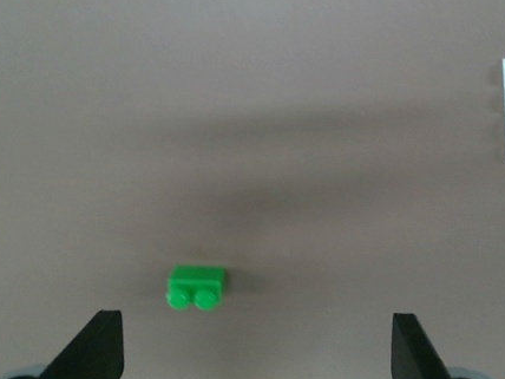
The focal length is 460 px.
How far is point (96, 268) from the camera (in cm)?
58.4
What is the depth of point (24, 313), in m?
0.60
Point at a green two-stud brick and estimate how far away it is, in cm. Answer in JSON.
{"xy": [196, 286], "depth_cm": 54.8}
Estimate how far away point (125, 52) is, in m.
0.52
